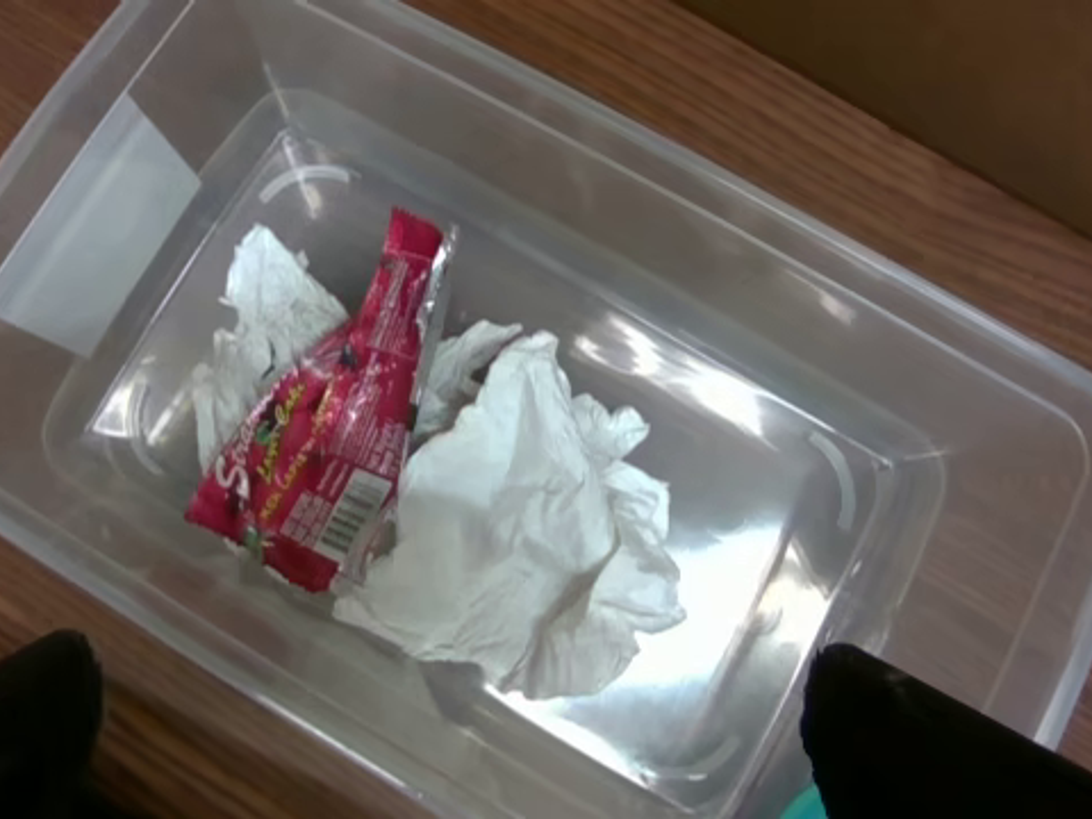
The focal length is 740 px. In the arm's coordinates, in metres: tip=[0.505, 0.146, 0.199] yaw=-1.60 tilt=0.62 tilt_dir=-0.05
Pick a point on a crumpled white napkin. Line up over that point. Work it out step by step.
Crumpled white napkin: pixel (519, 524)
Where the gripper would land: (445, 586)
Error right in the picture ≈ 0.026 m
Error up in the picture ≈ 0.022 m
Picture right, in the arm's axes = (cos(yaw), sin(yaw)) = (cos(-1.60), sin(-1.60)) = (-0.029, -1.000)
Picture up, in the arm's axes = (-sin(yaw), cos(yaw)) = (1.000, -0.029)
Move = error right · picture right + error up · picture up = 0.026 · (-0.029, -1.000) + 0.022 · (1.000, -0.029) = (0.021, -0.027) m
Target = tip + move = (0.505, 0.146) + (0.021, -0.027) = (0.526, 0.119) m
Length of the move = √(0.021² + (-0.027)²) = 0.034 m
Lined up to begin with (within 0.02 m)? 0.034 ≥ 0.02, so no
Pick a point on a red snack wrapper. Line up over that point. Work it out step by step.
Red snack wrapper: pixel (321, 422)
Where the gripper would land: (445, 586)
Error right in the picture ≈ -0.045 m
Error up in the picture ≈ 0.058 m
Picture right, in the arm's axes = (cos(yaw), sin(yaw)) = (cos(-1.60), sin(-1.60)) = (-0.029, -1.000)
Picture up, in the arm's axes = (-sin(yaw), cos(yaw)) = (1.000, -0.029)
Move = error right · picture right + error up · picture up = -0.045 · (-0.029, -1.000) + 0.058 · (1.000, -0.029) = (0.059, 0.043) m
Target = tip + move = (0.505, 0.146) + (0.059, 0.043) = (0.564, 0.189) m
Length of the move = √(0.059² + 0.043²) = 0.073 m
Lined up to begin with (within 0.02 m)? 0.073 ≥ 0.02, so no
